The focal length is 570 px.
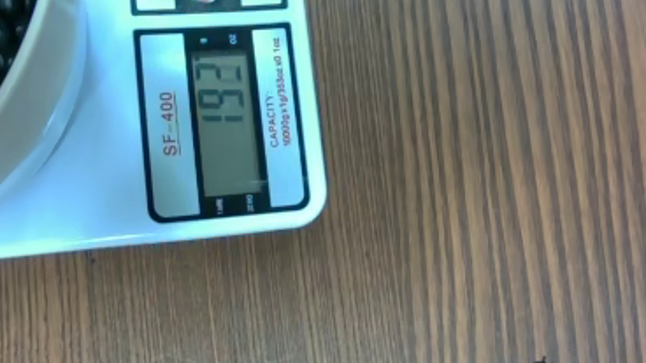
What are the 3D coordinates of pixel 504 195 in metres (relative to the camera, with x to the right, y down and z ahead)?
(0.070, 0.006, 0.230)

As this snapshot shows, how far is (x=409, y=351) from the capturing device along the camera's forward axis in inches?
8.62

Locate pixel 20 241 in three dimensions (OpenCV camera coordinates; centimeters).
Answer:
(-10.2, 2.0, 18.4)

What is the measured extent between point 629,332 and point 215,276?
16.2 cm

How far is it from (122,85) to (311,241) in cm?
9.0

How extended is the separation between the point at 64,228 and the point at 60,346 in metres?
0.05

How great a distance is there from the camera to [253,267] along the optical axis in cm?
21.4

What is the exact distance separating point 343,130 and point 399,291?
0.07 meters

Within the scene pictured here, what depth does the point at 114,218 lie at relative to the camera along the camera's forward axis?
18.8cm

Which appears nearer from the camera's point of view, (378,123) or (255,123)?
(255,123)

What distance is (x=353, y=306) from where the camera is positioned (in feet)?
0.71

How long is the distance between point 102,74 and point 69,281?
3.07 inches

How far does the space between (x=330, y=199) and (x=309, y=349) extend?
2.27 inches

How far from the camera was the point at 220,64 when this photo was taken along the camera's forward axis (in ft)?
0.66

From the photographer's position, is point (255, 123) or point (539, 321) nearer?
point (255, 123)

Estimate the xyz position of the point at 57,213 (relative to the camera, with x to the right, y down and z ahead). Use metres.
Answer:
(-0.090, 0.011, 0.186)

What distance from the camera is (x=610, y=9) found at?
0.799 feet

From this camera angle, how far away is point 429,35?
0.23 m

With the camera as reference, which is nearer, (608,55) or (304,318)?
(304,318)

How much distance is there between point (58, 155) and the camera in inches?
7.38

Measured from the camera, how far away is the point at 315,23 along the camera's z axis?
0.23 meters
